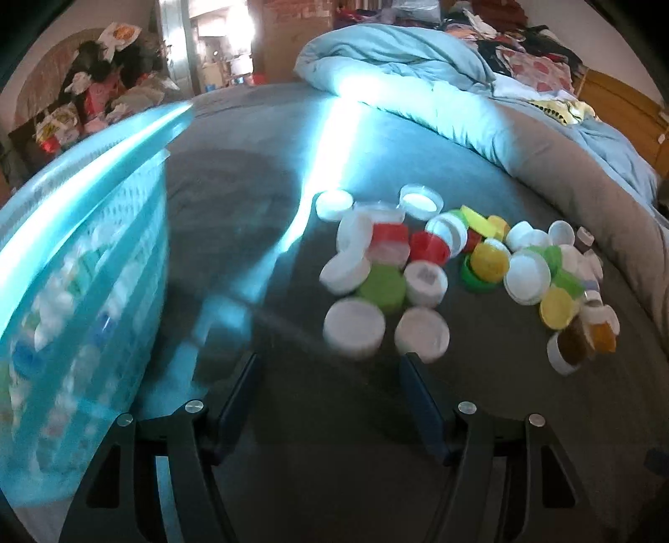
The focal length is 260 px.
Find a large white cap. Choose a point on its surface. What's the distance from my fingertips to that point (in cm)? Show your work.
Where the fingertips would meet: at (329, 355), depth ≈ 13.1 cm
Large white cap: at (354, 327), depth ≈ 12.7 cm
Ahead = object depth - fingertip depth = 12.7 - 13.1 = -0.4 cm
Right of the fingertips ≈ 1.2 cm
Down from the fingertips ≈ -1.5 cm
Distance = √(ahead² + right² + down²) = √((-0.4)² + 1.2² + (-1.5)²) = 2.0 cm
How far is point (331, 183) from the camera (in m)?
0.24
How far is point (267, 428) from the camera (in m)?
0.10
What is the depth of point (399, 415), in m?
0.11
